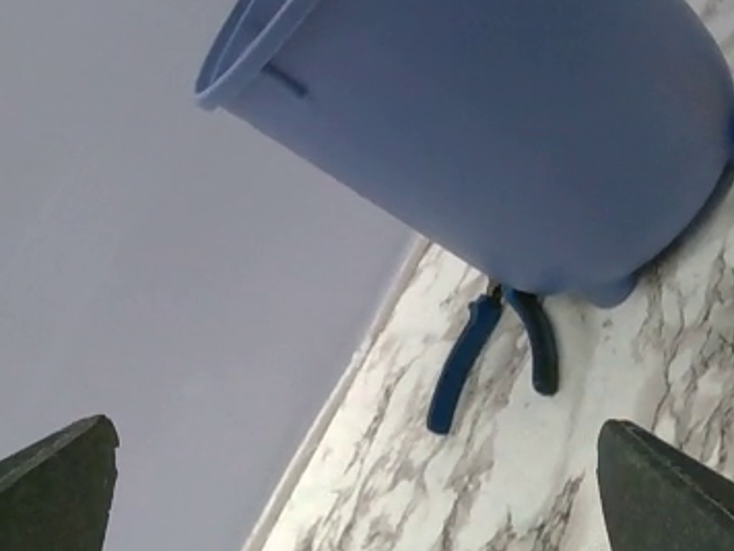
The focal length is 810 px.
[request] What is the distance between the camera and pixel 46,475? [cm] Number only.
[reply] 11.9
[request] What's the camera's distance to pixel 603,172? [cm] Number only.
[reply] 43.8
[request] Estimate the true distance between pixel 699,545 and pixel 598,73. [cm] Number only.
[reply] 35.3
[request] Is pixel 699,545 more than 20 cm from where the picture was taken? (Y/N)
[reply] N
